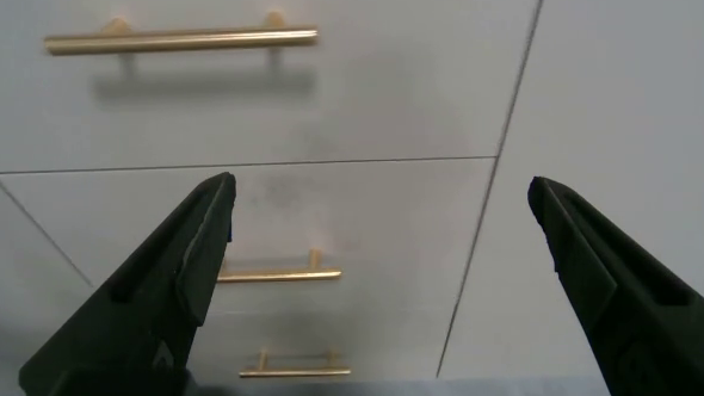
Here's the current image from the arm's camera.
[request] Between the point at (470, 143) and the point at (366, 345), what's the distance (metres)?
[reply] About 0.393 m
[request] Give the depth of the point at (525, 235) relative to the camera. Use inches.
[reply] About 16.3 in
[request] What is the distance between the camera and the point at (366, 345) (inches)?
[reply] About 23.5 in
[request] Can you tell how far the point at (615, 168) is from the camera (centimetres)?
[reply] About 34.9 cm
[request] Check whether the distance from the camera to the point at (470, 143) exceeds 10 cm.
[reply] Yes
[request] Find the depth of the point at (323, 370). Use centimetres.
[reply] About 57.9 cm
